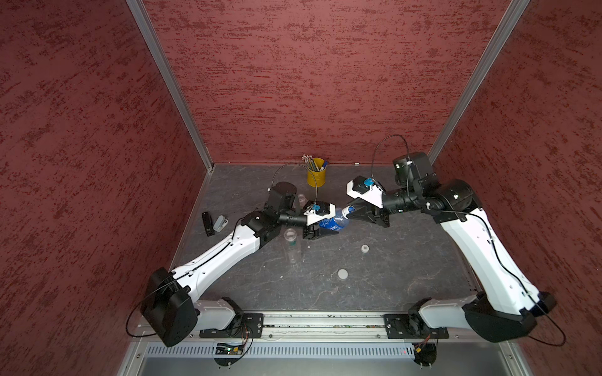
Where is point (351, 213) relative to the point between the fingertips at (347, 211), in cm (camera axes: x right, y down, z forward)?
0.4, 0.4, -2.9
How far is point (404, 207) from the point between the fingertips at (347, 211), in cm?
15.1
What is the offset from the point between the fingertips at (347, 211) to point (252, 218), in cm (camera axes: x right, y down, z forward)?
-24.7, 1.3, -5.1
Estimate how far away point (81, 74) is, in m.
0.56
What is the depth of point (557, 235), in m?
0.61
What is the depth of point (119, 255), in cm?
67.6
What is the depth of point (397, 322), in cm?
75.8
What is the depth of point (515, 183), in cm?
73.7
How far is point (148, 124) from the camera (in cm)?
79.6
